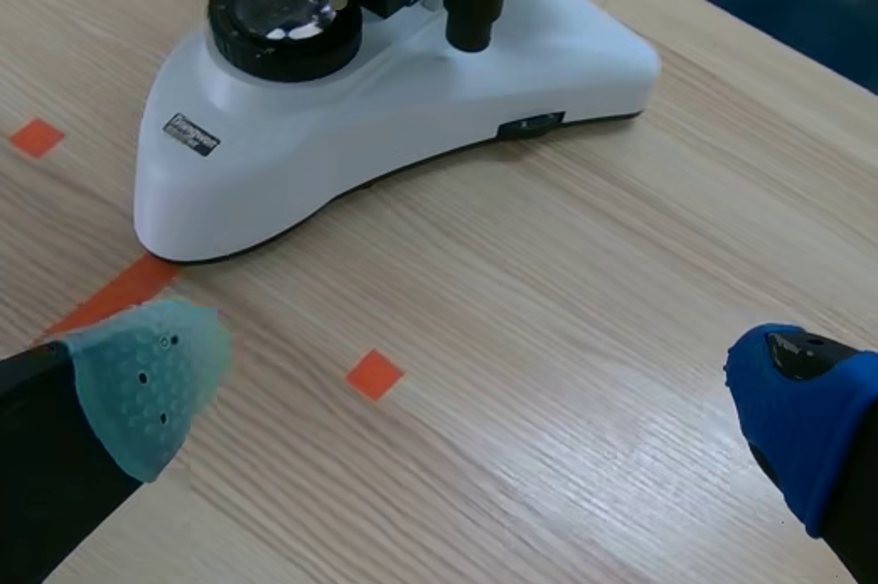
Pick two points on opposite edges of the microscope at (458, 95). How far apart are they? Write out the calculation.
True size ≈ 26.4 cm
Endpoints: (150, 95), (647, 95)
Apparent size = 647 − 150 = 497 px
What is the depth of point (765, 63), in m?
0.476
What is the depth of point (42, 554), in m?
0.084
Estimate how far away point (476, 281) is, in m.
0.338
